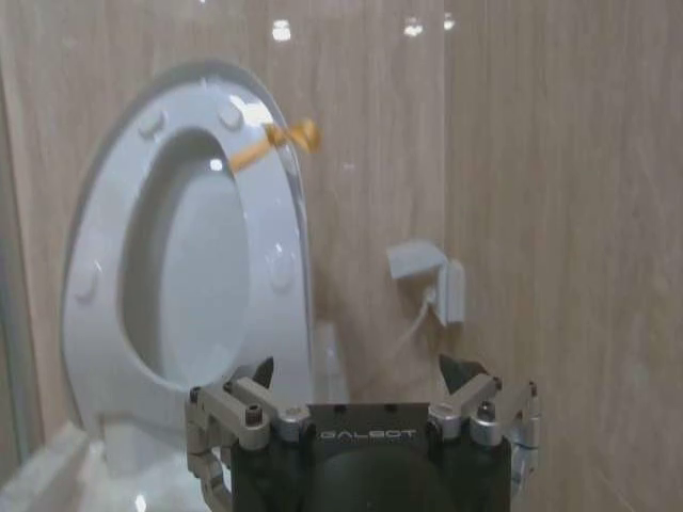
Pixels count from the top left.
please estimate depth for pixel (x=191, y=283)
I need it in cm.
Roughly 56.8 cm
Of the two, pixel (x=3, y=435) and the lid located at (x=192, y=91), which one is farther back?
Pixel (x=3, y=435)
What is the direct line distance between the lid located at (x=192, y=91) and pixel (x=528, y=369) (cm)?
Roughly 58.9 cm
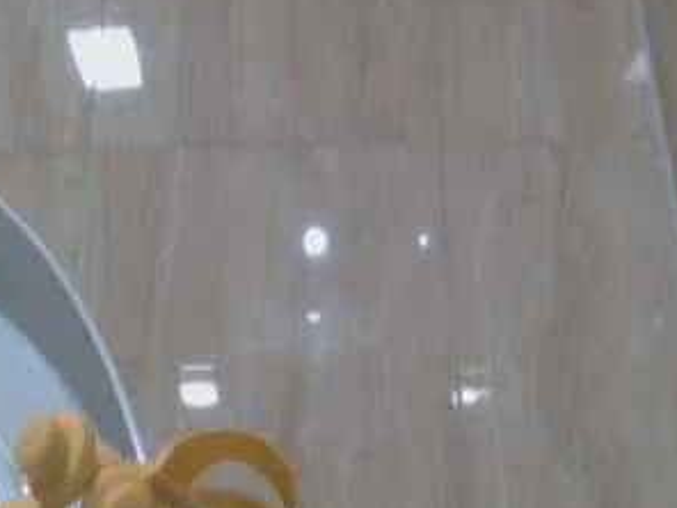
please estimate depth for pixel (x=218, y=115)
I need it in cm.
Roughly 74.6 cm
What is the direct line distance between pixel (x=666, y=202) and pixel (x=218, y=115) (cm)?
Roughly 43.3 cm
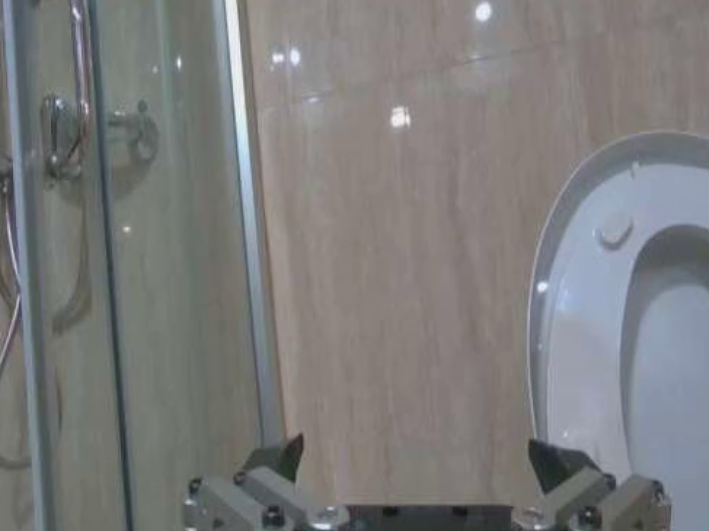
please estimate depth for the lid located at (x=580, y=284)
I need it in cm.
Roughly 52.4 cm
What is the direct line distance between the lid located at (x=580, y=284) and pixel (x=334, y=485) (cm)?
Roughly 48.5 cm
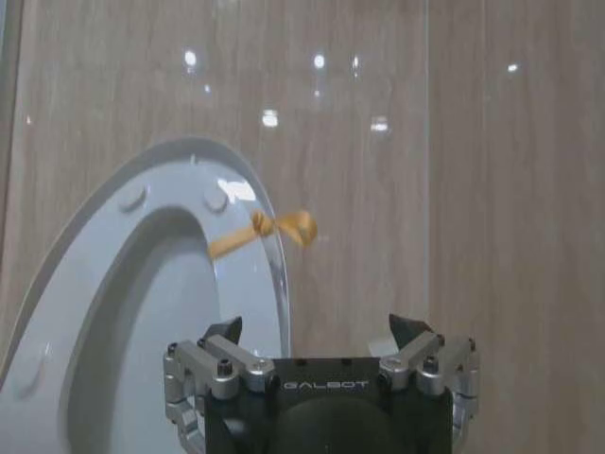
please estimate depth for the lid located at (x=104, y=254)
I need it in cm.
Roughly 44.3 cm
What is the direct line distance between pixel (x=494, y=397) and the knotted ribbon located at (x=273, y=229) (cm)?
Roughly 35.8 cm
